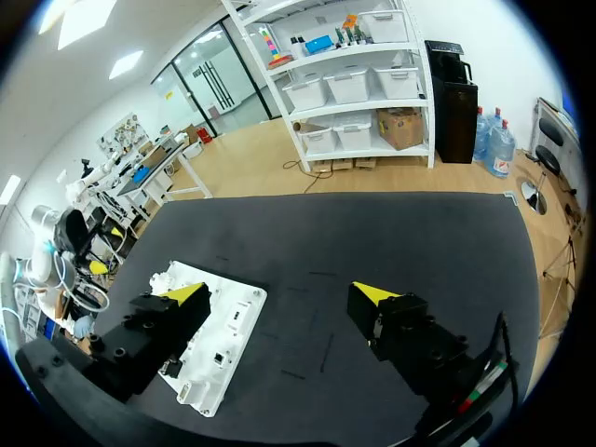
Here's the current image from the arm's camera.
**Question:** Checking: how far is the surface at (360, 89) from the surface at (418, 115)? No need to be exact.
**Answer:** Around 0.46 m

**Question:** Does the surface at (318, 278) fall at a range of less than 0.18 m from the camera?
**Answer:** No

**Question:** Looking at this photo, would you say the surface at (360, 89) is nearer to the camera than the surface at (355, 125)?
**Answer:** Yes

**Question:** The surface at (321, 134) vs the surface at (289, 339): how much deeper into the scene is the first? No need to be exact.
**Answer:** Around 1.21 m

**Question:** From the camera, how far is the surface at (296, 69)? No need to be exact.
**Answer:** Around 1.42 m

**Question:** Camera distance of the surface at (418, 115)? No need to be exact.
**Answer:** Around 1.04 m

**Question:** Based on this photo, what's the distance between the surface at (321, 134) and the surface at (289, 339)? No need to be exact.
**Answer:** Around 1.49 m

